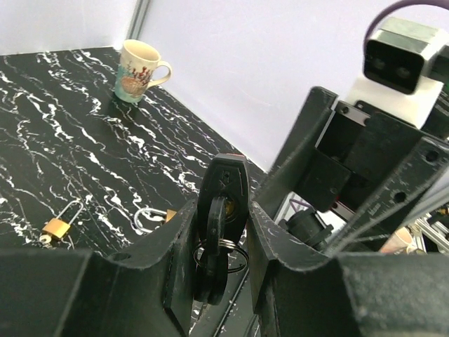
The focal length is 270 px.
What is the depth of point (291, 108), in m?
0.798
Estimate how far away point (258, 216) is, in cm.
11.3
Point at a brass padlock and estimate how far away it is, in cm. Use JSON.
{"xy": [57, 228], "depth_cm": 42.3}
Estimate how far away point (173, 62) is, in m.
0.899
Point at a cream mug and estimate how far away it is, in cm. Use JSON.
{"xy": [139, 59], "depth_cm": 64.9}
